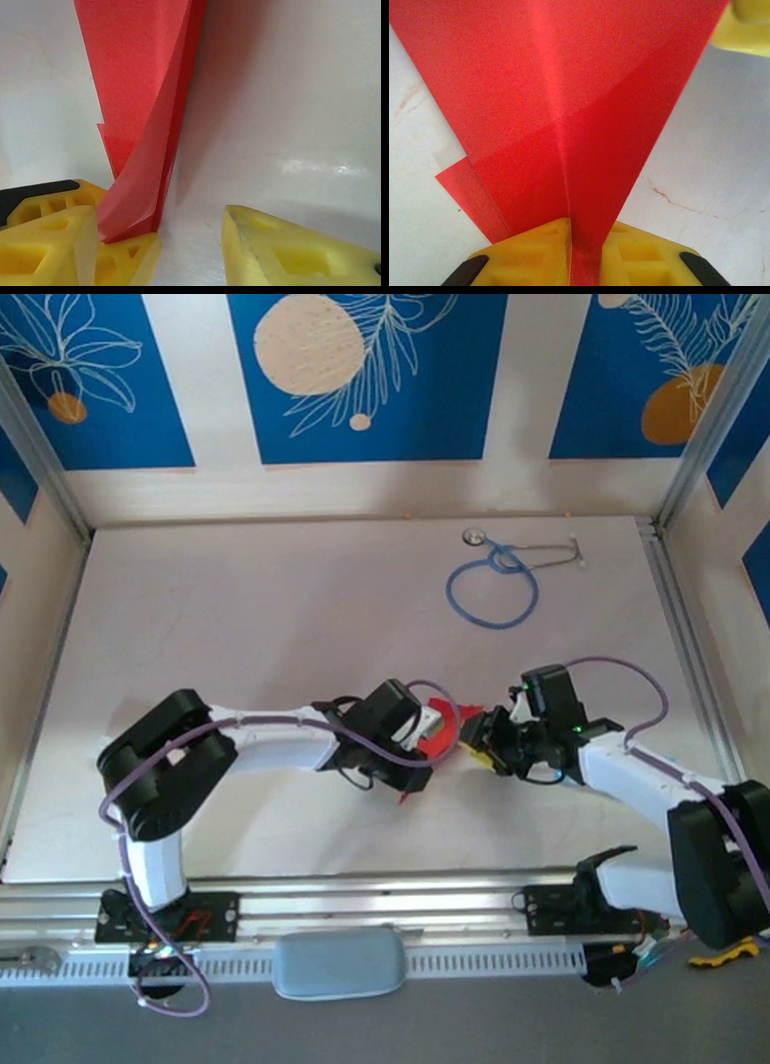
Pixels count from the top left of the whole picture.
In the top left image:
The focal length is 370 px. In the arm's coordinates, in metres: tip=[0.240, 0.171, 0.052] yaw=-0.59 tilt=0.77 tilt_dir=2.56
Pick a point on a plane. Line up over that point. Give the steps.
Plane: at (138, 8)
Going straight down, the gripper lands at: (249, 154)
Offset right in the image ~ -0.049 m
Offset up in the image ~ 0.039 m
Image right, in the arm's axes = (cos(yaw), sin(yaw)) = (cos(-0.59), sin(-0.59)) = (0.831, -0.556)
Image up, in the arm's axes = (-sin(yaw), cos(yaw)) = (0.556, 0.831)
Move = offset right * image right + offset up * image up = -0.049 * (0.831, -0.556) + 0.039 * (0.556, 0.831) = (-0.019, 0.060) m
Goal = tip + move = (0.240, 0.171) + (-0.019, 0.060) = (0.221, 0.231) m
Distance to move = sqrt((-0.019)**2 + 0.060**2) = 0.063 m
Already lined up (within 0.02 m)? 0.063 >= 0.02, so no
